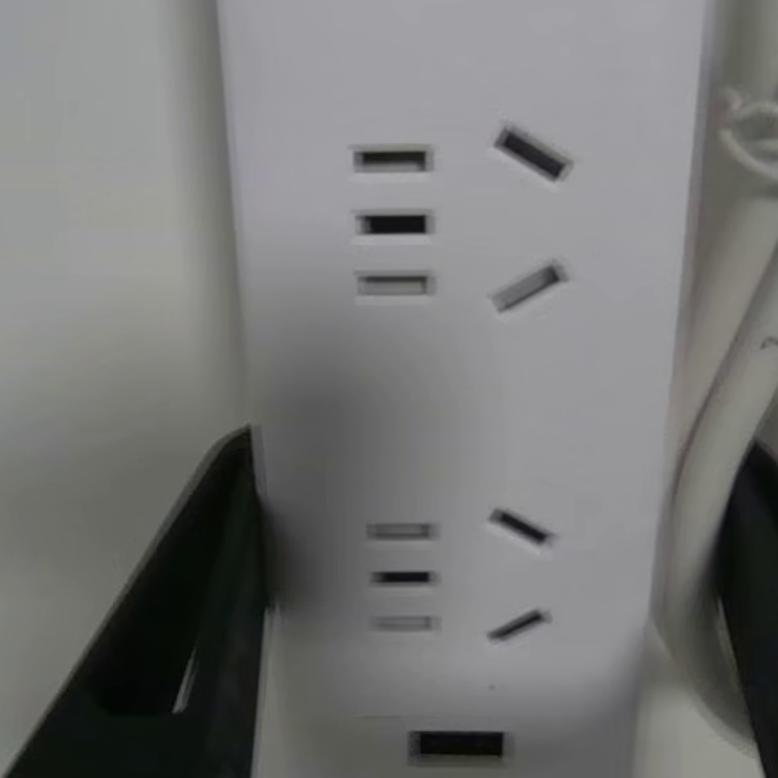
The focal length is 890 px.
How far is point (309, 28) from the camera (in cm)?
9.2
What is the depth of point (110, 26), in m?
0.121
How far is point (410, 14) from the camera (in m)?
0.091
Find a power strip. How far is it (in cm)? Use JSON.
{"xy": [466, 99], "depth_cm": 9.3}
